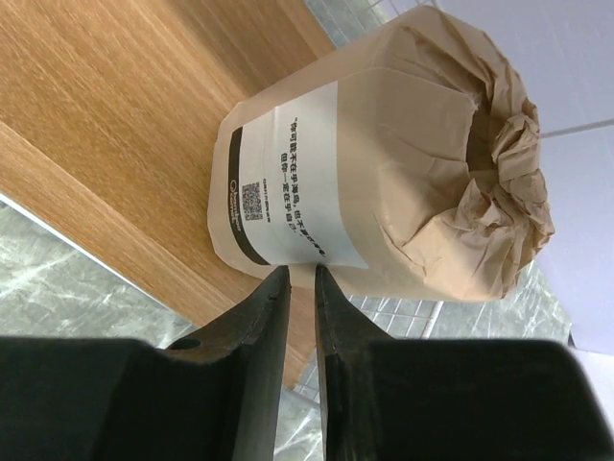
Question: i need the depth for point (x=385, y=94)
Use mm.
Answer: 105

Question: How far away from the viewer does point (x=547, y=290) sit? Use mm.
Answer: 491

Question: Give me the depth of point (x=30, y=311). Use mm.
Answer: 151

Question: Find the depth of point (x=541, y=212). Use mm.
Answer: 135

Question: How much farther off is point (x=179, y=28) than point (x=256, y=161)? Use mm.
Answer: 37

